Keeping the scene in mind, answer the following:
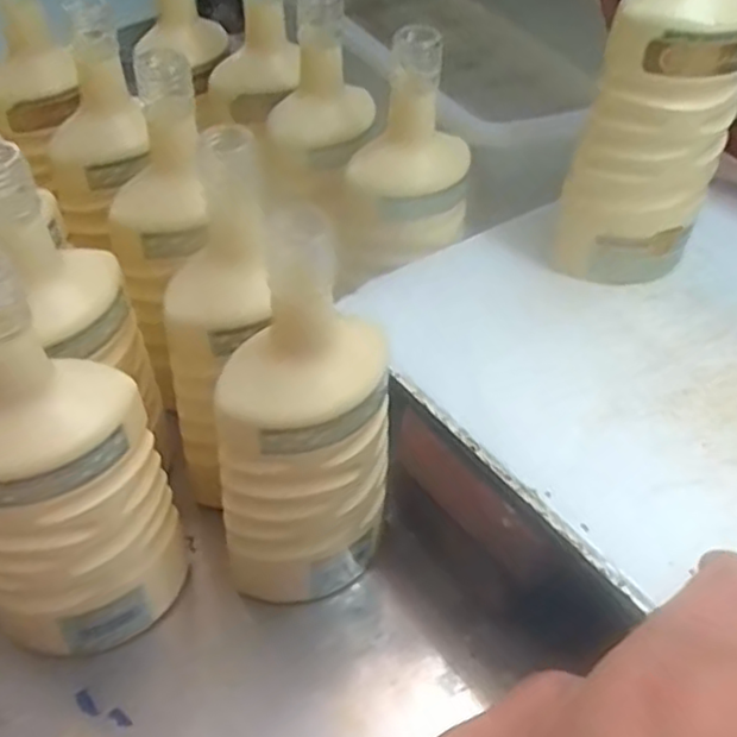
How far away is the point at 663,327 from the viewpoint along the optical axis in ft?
1.63

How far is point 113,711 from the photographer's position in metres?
0.44

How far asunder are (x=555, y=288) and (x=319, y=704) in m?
0.29

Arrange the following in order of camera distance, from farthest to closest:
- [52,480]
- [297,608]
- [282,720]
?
[297,608], [282,720], [52,480]

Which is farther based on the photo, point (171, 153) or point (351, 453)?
point (171, 153)

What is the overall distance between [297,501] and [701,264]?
0.33m

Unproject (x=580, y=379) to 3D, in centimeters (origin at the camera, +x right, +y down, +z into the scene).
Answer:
(12.4, 0.7, 45.9)

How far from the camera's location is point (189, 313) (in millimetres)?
419

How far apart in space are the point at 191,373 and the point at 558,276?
0.807 feet

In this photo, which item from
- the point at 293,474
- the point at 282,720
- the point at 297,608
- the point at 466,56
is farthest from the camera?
the point at 466,56

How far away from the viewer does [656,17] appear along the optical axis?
0.42 meters

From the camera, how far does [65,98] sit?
567 millimetres

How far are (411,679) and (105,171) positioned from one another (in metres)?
0.37

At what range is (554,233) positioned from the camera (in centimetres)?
51.3

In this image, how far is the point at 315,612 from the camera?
0.48 meters

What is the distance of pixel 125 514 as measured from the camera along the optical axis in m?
0.40

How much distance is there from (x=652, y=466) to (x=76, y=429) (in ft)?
0.95

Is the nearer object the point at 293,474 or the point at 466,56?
the point at 293,474

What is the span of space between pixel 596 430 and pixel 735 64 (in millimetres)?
217

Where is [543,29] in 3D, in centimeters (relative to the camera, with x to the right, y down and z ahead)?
(23.0, -44.5, 103.3)

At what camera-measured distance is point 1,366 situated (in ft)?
1.06

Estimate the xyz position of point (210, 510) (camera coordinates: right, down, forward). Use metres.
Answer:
(-0.104, 0.094, 0.521)

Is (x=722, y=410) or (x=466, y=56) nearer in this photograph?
(x=722, y=410)
